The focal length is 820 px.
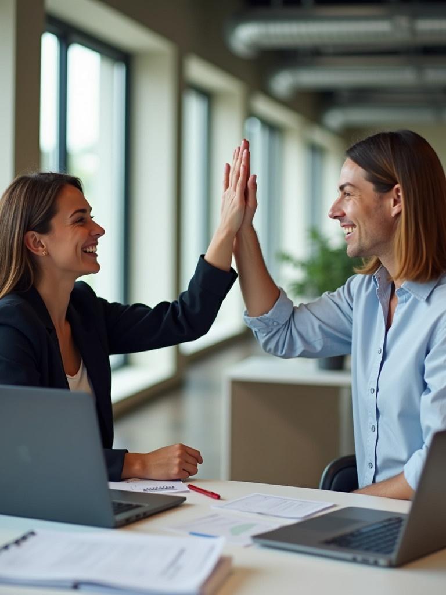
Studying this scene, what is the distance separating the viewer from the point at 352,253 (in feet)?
7.70

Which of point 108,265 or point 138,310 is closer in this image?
point 138,310

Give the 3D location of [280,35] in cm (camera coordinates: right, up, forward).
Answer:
(52, 234, 731)

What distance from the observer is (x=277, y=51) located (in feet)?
35.3

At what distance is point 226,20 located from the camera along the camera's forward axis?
25.7ft

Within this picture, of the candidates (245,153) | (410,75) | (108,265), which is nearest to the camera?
(245,153)

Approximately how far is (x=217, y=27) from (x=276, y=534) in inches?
287

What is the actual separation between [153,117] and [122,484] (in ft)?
18.1

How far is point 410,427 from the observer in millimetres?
2145

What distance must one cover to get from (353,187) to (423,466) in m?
1.12

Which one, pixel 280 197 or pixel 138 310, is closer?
pixel 138 310

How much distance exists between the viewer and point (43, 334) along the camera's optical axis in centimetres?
206

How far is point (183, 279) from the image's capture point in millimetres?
8727

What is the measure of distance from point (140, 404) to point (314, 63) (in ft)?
16.4

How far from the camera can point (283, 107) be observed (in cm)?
1120

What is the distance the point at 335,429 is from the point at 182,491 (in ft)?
8.00

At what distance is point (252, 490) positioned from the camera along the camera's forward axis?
1.88 metres

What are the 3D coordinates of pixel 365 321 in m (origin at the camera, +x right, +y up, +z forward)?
(0.41, -0.07, 2.34)

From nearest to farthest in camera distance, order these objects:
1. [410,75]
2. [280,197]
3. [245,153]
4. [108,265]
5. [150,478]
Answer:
[150,478] < [245,153] < [108,265] < [410,75] < [280,197]

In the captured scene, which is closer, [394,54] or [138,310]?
[138,310]

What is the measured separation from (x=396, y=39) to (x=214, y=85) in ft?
7.74

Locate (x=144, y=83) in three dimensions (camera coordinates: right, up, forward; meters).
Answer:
(-0.68, 1.84, 7.06)

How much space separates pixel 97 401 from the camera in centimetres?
228
